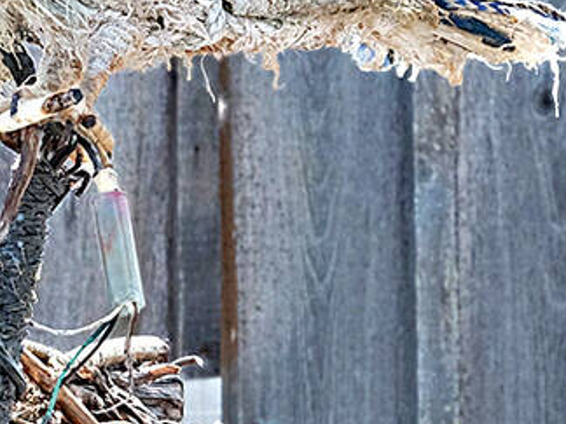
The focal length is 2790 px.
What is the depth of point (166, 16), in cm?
230.6
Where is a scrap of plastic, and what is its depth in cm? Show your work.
Pixel: (117, 241)
Opposite edges: (103, 170), (128, 302)
Size in pixels = sqrt((128 - 103)**2 + (302 - 170)**2) = 134 px
Real size ~ 11.4 cm
Depth = focal length * real size / size in pixels = 2790 * 11.4 / 134 = 237.4 cm
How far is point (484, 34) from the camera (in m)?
2.29
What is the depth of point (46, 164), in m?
2.36
